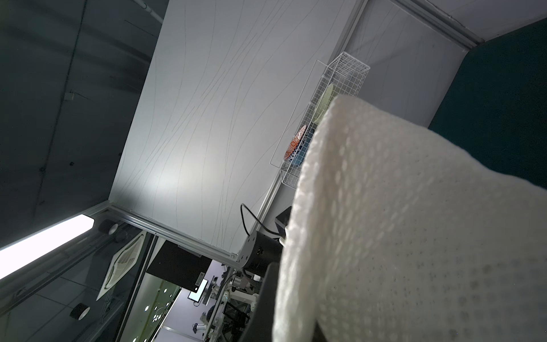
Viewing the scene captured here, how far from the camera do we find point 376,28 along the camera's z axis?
2.067 feet

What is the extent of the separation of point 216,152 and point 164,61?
321 millimetres

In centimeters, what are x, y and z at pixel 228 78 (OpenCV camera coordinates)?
(-17.6, -27.4, 64.3)

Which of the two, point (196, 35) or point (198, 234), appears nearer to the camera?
point (196, 35)

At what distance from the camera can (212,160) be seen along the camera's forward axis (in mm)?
698

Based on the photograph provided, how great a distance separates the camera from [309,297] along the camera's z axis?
0.218ft

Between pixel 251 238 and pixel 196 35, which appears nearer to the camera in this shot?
pixel 251 238

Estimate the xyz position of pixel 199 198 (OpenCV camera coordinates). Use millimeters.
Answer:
(-309, 116, 729)

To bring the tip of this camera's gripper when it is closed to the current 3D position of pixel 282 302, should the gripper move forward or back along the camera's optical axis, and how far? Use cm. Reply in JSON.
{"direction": "back", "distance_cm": 2.7}

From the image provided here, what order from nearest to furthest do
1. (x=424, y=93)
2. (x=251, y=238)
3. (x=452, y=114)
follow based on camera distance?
(x=251, y=238)
(x=452, y=114)
(x=424, y=93)

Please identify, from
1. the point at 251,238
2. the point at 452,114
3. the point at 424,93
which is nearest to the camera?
the point at 251,238

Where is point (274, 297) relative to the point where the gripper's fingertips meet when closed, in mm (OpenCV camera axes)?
(-3, -6, -25)

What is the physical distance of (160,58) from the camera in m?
0.631

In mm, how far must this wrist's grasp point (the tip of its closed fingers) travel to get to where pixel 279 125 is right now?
612

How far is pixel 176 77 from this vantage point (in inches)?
25.20

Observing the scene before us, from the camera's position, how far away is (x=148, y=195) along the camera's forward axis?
2.358 ft

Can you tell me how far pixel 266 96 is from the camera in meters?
0.659

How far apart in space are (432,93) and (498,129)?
27.0cm

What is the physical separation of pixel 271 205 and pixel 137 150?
51.8 cm

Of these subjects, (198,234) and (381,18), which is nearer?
(381,18)

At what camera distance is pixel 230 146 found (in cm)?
68.9

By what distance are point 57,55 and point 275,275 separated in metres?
2.810

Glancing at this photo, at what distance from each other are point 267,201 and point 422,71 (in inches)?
26.91

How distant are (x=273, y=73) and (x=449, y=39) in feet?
1.953

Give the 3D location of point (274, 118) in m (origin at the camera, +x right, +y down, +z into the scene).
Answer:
(-0.019, -0.156, 0.674)

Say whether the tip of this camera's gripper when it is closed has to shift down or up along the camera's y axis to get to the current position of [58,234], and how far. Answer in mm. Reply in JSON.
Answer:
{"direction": "down", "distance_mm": 134}

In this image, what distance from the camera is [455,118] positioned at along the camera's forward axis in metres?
0.574
